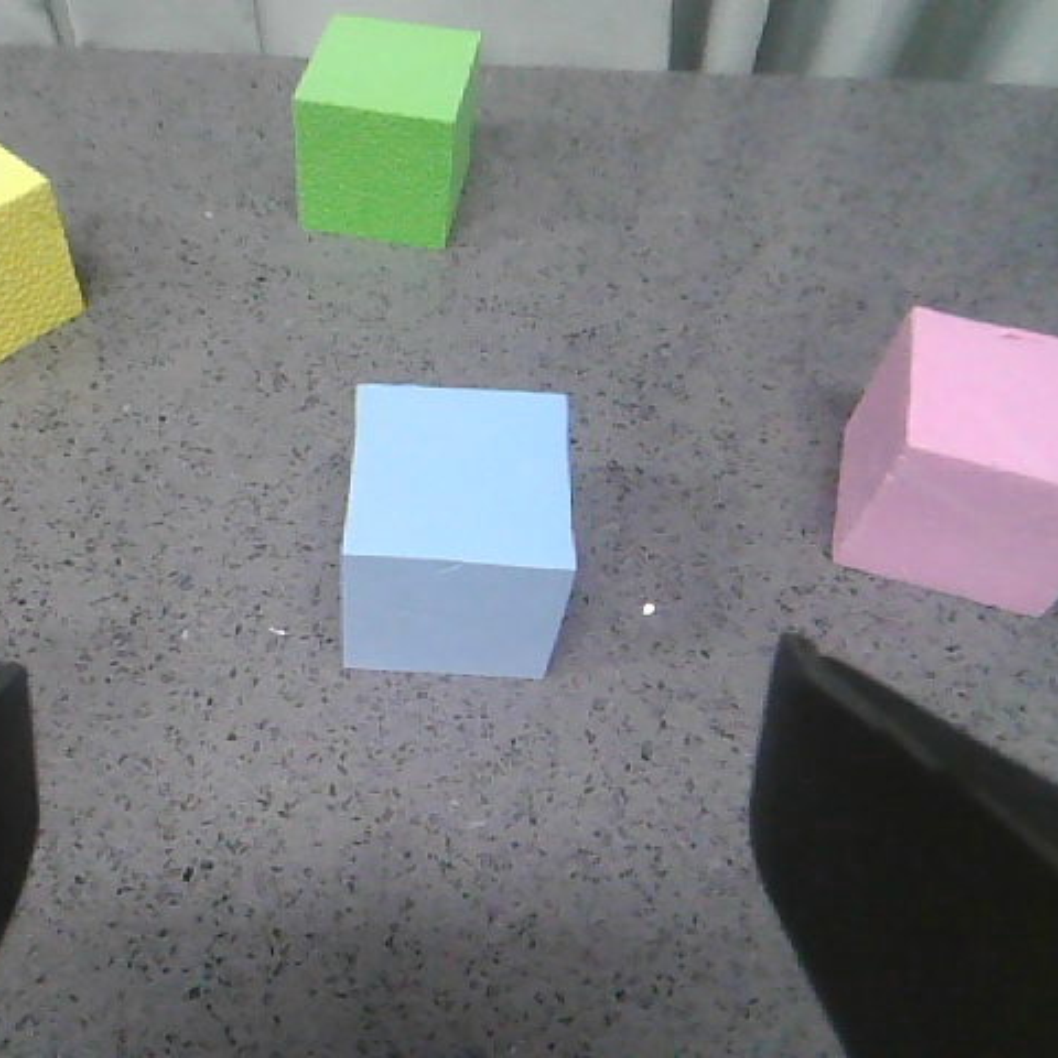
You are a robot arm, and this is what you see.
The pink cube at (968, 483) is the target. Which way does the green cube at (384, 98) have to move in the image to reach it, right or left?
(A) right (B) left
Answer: A
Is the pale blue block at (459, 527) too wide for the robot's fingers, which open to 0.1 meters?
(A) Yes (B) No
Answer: B
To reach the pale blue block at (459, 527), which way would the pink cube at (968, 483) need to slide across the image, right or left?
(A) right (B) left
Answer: B
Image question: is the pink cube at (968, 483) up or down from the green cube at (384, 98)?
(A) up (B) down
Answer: B
